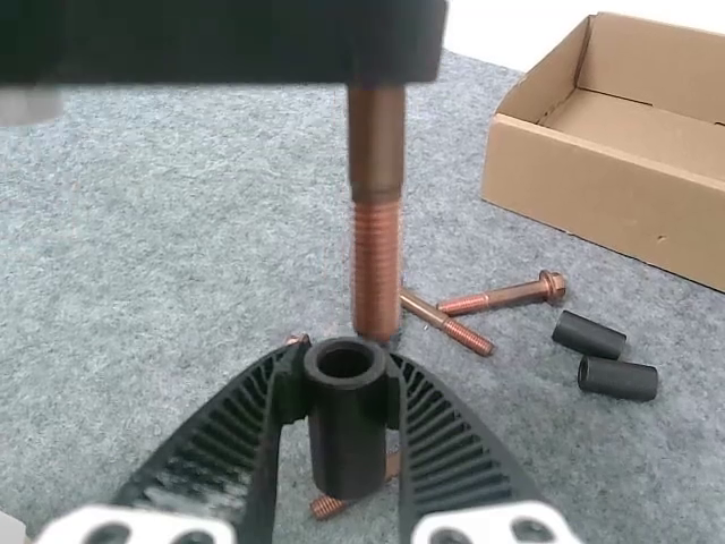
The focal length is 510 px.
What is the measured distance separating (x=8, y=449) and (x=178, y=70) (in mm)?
262

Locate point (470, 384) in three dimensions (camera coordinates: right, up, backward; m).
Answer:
(0.052, -0.060, -0.274)

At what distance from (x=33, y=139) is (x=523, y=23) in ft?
1.454

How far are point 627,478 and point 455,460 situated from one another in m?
0.192

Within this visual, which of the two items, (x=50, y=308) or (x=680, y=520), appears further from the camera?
(x=50, y=308)

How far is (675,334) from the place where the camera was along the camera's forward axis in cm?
28.9

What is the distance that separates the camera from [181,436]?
0.091 meters

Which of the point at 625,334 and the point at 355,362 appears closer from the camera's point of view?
the point at 355,362

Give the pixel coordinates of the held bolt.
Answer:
(375,245)

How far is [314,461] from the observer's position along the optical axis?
0.441ft

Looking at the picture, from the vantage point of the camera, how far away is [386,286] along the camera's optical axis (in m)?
0.111

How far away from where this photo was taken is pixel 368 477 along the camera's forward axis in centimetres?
13.3

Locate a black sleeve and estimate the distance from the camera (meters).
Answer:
(347, 422), 0.119 meters

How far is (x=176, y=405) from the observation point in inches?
10.69

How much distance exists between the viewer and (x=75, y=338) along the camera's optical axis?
30.1 centimetres

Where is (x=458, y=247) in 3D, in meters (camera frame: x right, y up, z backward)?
(0.057, 0.016, -0.340)

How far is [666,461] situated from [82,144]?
0.475 metres

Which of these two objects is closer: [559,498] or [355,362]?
[355,362]

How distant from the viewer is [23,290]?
328 millimetres
